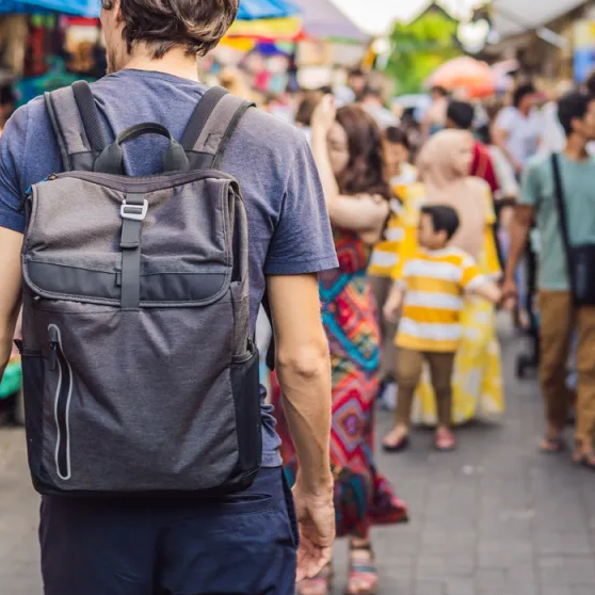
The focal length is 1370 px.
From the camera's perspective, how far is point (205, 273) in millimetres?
2238

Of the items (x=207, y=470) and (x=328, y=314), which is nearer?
(x=207, y=470)

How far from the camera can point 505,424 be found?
343 inches

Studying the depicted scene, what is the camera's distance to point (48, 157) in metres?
2.41

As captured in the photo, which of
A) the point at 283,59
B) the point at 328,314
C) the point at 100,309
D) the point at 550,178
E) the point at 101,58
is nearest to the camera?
the point at 100,309

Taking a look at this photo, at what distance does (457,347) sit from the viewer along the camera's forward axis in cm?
810

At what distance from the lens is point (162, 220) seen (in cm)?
226

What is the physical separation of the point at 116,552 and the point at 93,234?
0.57 m

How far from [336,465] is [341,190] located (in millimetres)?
1124

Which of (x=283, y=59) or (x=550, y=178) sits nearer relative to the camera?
(x=550, y=178)

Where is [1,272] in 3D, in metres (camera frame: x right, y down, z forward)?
(-0.53, -0.05, 2.46)

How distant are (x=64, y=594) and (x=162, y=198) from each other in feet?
2.45

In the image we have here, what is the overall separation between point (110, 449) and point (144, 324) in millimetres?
214

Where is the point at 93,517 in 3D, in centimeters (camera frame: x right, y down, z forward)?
(-36, 38, 239)

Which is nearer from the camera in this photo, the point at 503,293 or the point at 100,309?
the point at 100,309

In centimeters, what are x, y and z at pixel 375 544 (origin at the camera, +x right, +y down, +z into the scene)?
(36, 112, 628)

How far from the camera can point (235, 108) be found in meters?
2.45

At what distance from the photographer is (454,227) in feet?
25.7

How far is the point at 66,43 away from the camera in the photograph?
457 inches

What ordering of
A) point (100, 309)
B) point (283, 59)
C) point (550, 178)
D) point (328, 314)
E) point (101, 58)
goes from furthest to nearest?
point (283, 59) → point (101, 58) → point (550, 178) → point (328, 314) → point (100, 309)

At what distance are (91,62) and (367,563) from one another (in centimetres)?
566

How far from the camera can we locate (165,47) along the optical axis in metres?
2.48

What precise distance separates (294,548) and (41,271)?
2.46ft
